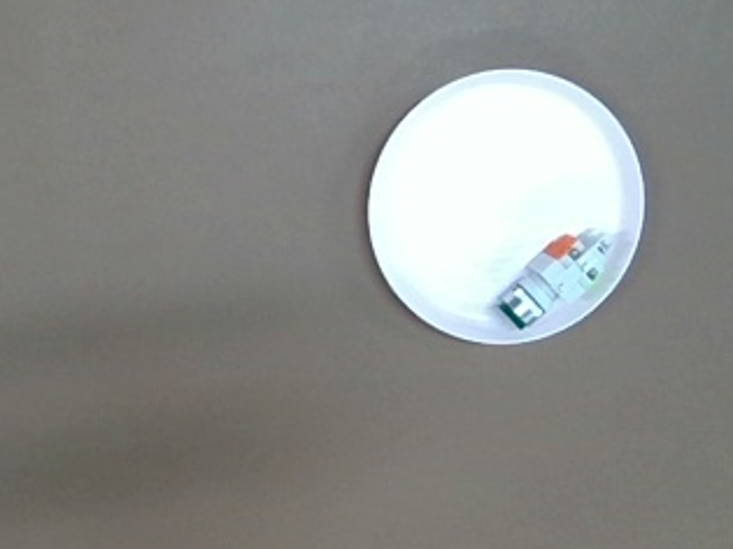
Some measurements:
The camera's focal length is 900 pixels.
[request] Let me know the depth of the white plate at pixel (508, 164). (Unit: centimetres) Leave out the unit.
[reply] 60.9
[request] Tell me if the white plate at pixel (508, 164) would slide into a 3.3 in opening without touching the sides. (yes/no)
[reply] no
